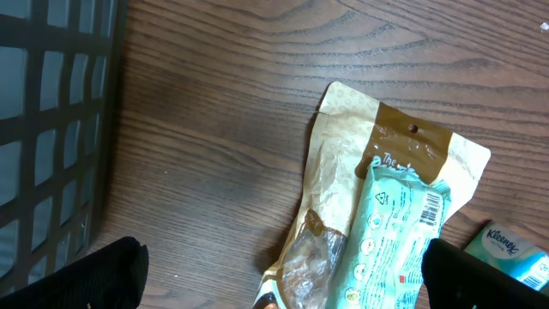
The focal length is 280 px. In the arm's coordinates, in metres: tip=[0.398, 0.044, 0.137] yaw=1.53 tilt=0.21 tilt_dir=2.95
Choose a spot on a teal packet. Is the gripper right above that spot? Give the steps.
Teal packet: pixel (405, 205)
Spot straight below the gripper: (269, 152)
Gap right in the image ≈ 0.100 m
Gap up in the image ≈ -0.030 m
Image right, in the arm's axes = (cos(yaw), sin(yaw)) = (cos(1.53), sin(1.53)) = (0.041, 0.999)
Image up, in the arm's axes = (-sin(yaw), cos(yaw)) = (-0.999, 0.041)
Move = gap right × image right + gap up × image up = 0.100 × (0.041, 0.999) + (-0.030) × (-0.999, 0.041) = (0.034, 0.099) m
New position = tip + move = (0.398, 0.044) + (0.034, 0.099) = (0.432, 0.143) m
Distance to move = √(0.034² + 0.099²) = 0.105 m
Lined up (within 0.02 m)? 0.105 ≥ 0.02, so no
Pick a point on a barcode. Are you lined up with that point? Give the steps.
Barcode: pixel (431, 209)
Spot straight below the gripper: (269, 152)
Gap right in the image ≈ 0.125 m
Gap up in the image ≈ -0.036 m
Image right, in the arm's axes = (cos(yaw), sin(yaw)) = (cos(1.53), sin(1.53)) = (0.041, 0.999)
Image up, in the arm's axes = (-sin(yaw), cos(yaw)) = (-0.999, 0.041)
Move = gap right × image right + gap up × image up = 0.125 × (0.041, 0.999) + (-0.036) × (-0.999, 0.041) = (0.041, 0.123) m
New position = tip + move = (0.398, 0.044) + (0.041, 0.123) = (0.439, 0.167) m
Distance to move = √(0.041² + 0.123²) = 0.130 m
Lined up (within 0.02 m)? 0.130 ≥ 0.02, so no
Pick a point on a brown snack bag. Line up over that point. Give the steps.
Brown snack bag: pixel (364, 134)
Spot straight below the gripper: (269, 152)
Gap right in the image ≈ 0.073 m
Gap up in the image ≈ 0.019 m
Image right, in the arm's axes = (cos(yaw), sin(yaw)) = (cos(1.53), sin(1.53)) = (0.041, 0.999)
Image up, in the arm's axes = (-sin(yaw), cos(yaw)) = (-0.999, 0.041)
Move = gap right × image right + gap up × image up = 0.073 × (0.041, 0.999) + 0.019 × (-0.999, 0.041) = (-0.016, 0.074) m
New position = tip + move = (0.398, 0.044) + (-0.016, 0.074) = (0.382, 0.118) m
Distance to move = √((-0.016)² + 0.074²) = 0.076 m
Lined up before moving (within 0.02 m)? 0.076 ≥ 0.02, so no
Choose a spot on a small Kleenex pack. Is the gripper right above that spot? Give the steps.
Small Kleenex pack: pixel (498, 247)
Spot straight below the gripper: (269, 152)
Gap right in the image ≈ 0.192 m
Gap up in the image ≈ -0.075 m
Image right, in the arm's axes = (cos(yaw), sin(yaw)) = (cos(1.53), sin(1.53)) = (0.041, 0.999)
Image up, in the arm's axes = (-sin(yaw), cos(yaw)) = (-0.999, 0.041)
Move = gap right × image right + gap up × image up = 0.192 × (0.041, 0.999) + (-0.075) × (-0.999, 0.041) = (0.083, 0.189) m
New position = tip + move = (0.398, 0.044) + (0.083, 0.189) = (0.481, 0.233) m
Distance to move = √(0.083² + 0.189²) = 0.206 m
Lined up (within 0.02 m)? 0.206 ≥ 0.02, so no
